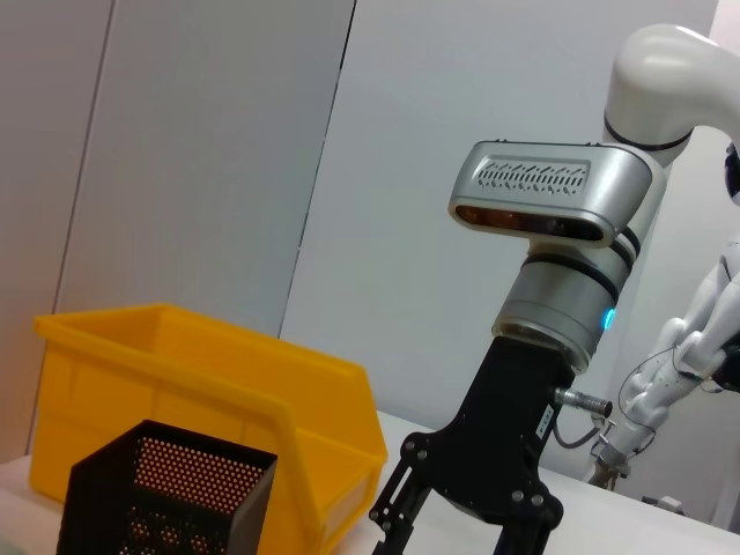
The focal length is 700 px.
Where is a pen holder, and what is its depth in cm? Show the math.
Location: (162, 498)
Edge pixels: (68, 487), (269, 487)
Size in pixels = 269 - 68 = 201 px
Actual size: about 8.8 cm
Depth = focal length * actual size / size in pixels = 700 * 8.8 / 201 = 30.6 cm
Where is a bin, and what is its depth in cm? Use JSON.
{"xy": [208, 392], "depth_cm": 41.7}
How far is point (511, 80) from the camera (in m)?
0.808
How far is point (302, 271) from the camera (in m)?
0.892
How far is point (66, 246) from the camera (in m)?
0.512
